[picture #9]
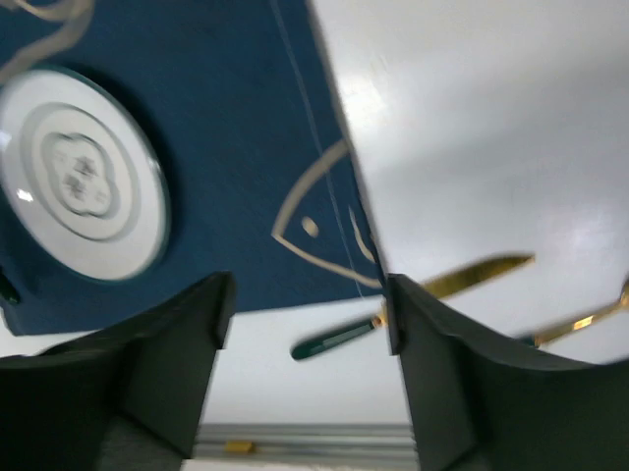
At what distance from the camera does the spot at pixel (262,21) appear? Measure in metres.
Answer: 0.232 meters
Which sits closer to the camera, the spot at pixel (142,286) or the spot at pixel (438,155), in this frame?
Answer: the spot at pixel (438,155)
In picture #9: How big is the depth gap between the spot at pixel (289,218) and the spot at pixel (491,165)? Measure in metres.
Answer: 0.055 meters
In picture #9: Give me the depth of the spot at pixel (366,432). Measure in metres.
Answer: 0.338 meters
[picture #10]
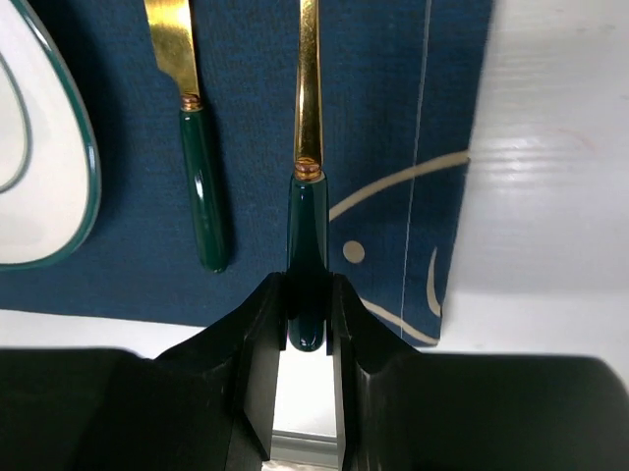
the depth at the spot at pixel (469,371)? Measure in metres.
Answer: 0.032 meters
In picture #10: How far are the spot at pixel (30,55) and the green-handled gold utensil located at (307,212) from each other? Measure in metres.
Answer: 0.121 meters
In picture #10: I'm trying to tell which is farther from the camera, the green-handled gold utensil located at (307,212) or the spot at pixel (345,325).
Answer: the green-handled gold utensil located at (307,212)
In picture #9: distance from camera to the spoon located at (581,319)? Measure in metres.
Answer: 0.240 meters
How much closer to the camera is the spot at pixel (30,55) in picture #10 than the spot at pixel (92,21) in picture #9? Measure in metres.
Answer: 0.127 meters
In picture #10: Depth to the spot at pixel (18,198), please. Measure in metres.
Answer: 0.185 meters
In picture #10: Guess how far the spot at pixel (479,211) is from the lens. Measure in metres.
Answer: 0.154 meters
